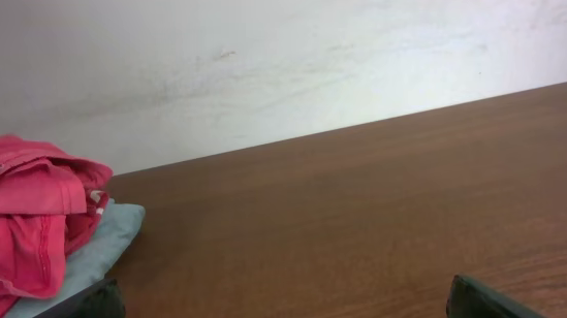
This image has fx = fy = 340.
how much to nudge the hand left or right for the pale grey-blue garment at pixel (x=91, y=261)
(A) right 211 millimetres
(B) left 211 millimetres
B
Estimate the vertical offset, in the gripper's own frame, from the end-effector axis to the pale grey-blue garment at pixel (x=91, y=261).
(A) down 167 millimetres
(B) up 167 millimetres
A
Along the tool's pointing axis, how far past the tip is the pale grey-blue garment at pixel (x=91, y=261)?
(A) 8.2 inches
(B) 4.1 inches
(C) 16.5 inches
A
